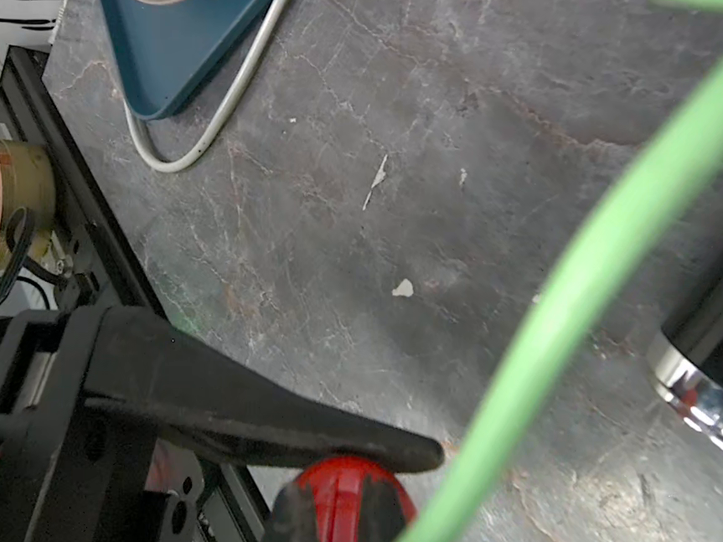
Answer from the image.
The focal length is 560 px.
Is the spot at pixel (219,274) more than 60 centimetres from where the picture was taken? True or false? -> false
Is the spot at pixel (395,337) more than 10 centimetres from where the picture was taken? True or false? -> true
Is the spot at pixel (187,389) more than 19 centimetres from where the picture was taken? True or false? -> false
